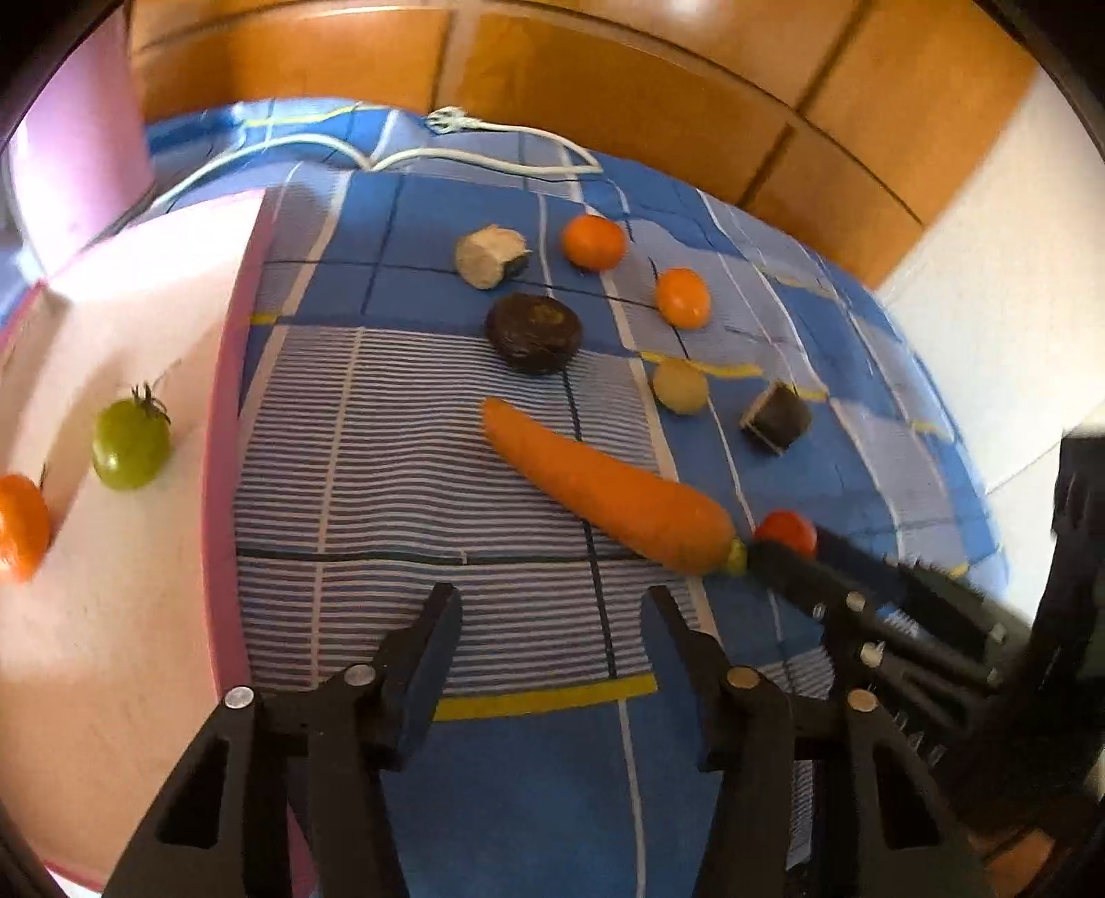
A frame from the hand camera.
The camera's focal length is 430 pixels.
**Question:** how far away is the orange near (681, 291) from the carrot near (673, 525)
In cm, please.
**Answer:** roughly 15.7 centimeters

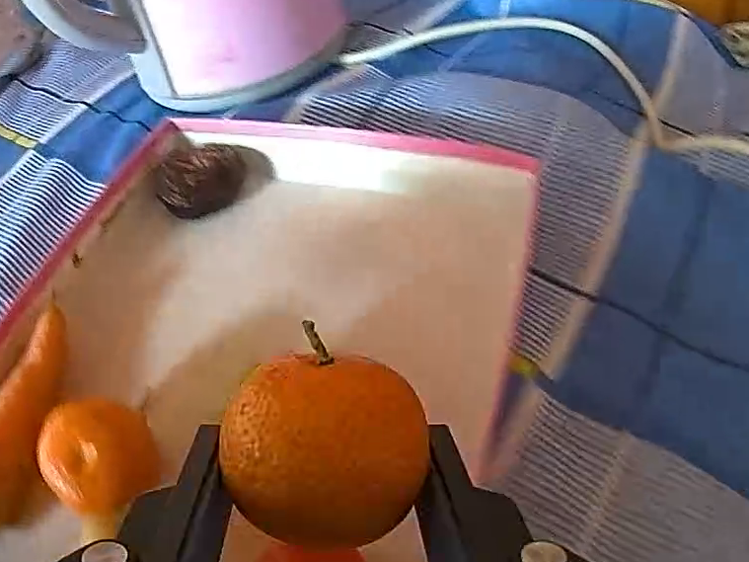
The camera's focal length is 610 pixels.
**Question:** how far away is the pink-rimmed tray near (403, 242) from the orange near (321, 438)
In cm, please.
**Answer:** roughly 17.0 centimeters

